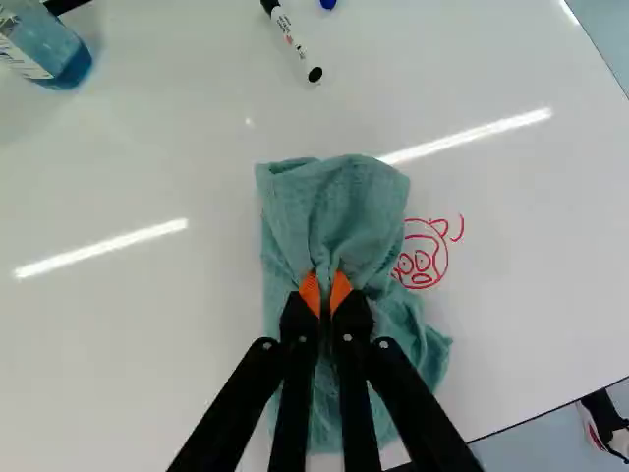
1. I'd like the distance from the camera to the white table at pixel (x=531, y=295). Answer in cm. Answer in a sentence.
The white table at pixel (x=531, y=295) is at a depth of 20.4 centimetres.
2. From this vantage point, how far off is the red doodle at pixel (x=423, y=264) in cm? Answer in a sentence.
In camera coordinates, the red doodle at pixel (x=423, y=264) has a depth of 21.3 centimetres.
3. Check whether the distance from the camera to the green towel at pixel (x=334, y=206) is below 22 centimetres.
yes
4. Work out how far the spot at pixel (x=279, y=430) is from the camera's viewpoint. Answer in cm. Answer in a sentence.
The range from the camera to the spot at pixel (x=279, y=430) is 8.6 centimetres.
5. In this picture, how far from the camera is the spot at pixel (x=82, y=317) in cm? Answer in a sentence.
The camera sees the spot at pixel (x=82, y=317) at a depth of 22.0 centimetres.
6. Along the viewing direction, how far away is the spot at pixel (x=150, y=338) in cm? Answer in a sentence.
The spot at pixel (x=150, y=338) appears at a camera distance of 21.4 centimetres.
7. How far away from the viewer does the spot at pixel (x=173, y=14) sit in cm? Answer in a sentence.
Looking through the camera, the spot at pixel (x=173, y=14) is about 26.7 centimetres away.
